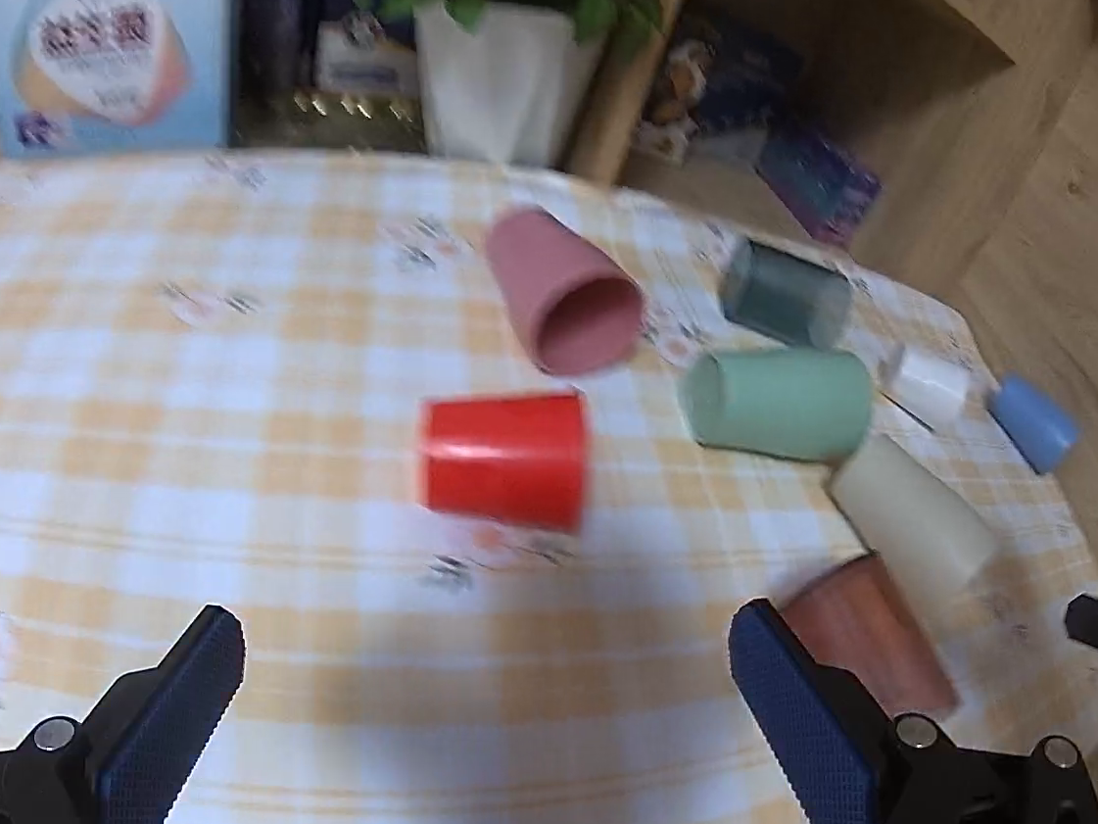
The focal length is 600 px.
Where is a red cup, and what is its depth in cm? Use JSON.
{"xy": [502, 460], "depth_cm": 24.1}
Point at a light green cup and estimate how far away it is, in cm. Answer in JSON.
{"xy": [782, 406], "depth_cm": 30.7}
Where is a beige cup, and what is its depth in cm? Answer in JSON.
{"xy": [914, 513], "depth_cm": 27.6}
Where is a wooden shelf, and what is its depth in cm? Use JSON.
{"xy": [860, 28], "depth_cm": 57.9}
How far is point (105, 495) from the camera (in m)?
0.240
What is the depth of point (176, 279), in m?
0.340
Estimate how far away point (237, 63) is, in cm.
49.1
